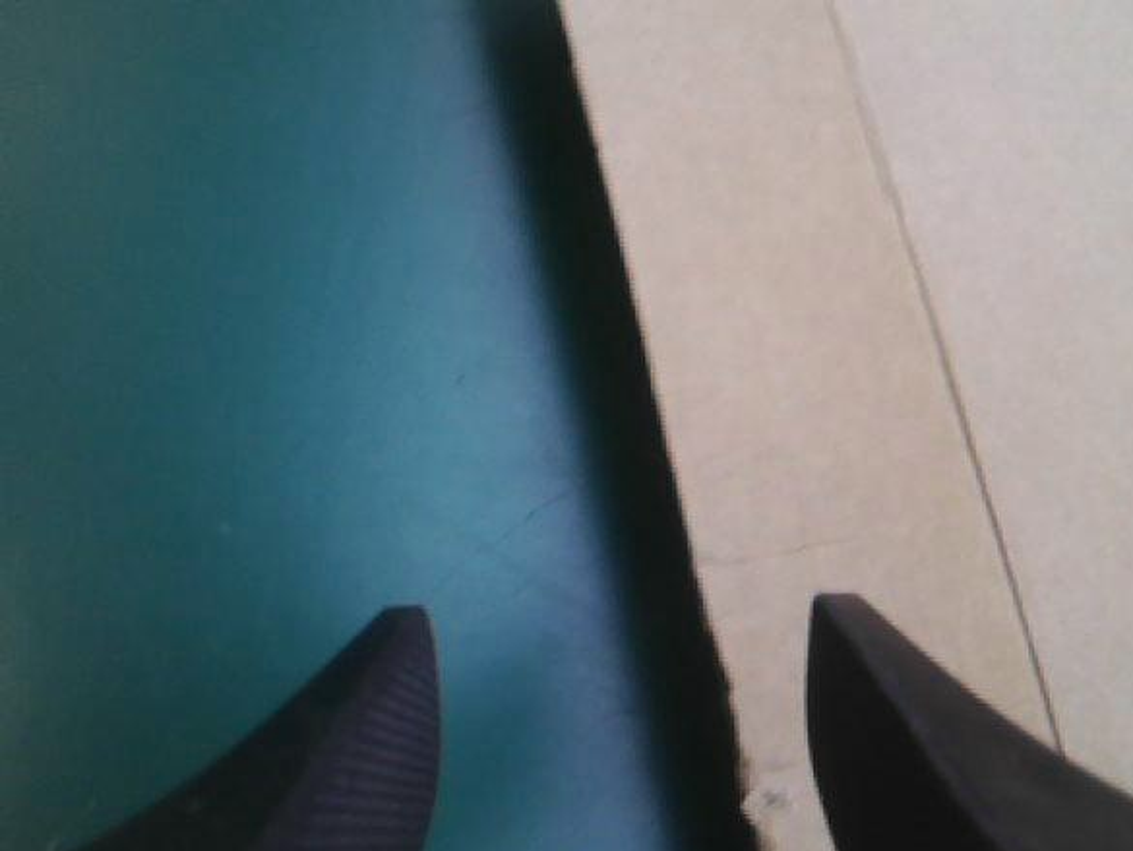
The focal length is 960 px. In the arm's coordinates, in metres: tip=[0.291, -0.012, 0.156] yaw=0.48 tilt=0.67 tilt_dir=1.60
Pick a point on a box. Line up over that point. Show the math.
Box: pixel (1008, 291)
Where the gripper would land: (492, 662)
Error right in the image ≈ 0.139 m
Error up in the image ≈ 0.091 m
Image right, in the arm's axes = (cos(yaw), sin(yaw)) = (cos(0.48), sin(0.48)) = (0.887, 0.462)
Image up, in the arm's axes = (-sin(yaw), cos(yaw)) = (-0.462, 0.887)
Move = error right · image right + error up · image up = 0.139 · (0.887, 0.462) + 0.091 · (-0.462, 0.887) = (0.081, 0.145) m
New position = tip + move = (0.291, -0.012) + (0.081, 0.145) = (0.372, 0.133) m
Distance to move = √(0.081² + 0.145²) = 0.166 m
Lined up before moving (within 0.02 m)? 0.166 ≥ 0.02, so no
